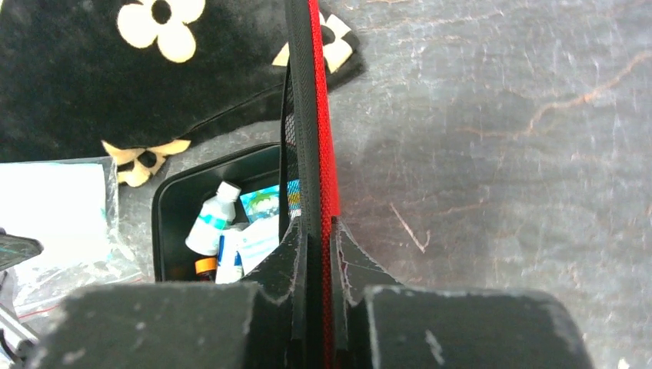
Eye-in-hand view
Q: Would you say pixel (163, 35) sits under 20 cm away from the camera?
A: no
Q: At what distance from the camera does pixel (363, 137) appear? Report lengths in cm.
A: roughly 43.9 cm
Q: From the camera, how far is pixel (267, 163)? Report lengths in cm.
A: roughly 42.9 cm
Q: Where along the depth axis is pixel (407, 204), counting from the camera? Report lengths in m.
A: roughly 0.403 m
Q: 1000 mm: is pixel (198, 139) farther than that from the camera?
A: no
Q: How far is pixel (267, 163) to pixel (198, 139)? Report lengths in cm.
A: roughly 16.6 cm
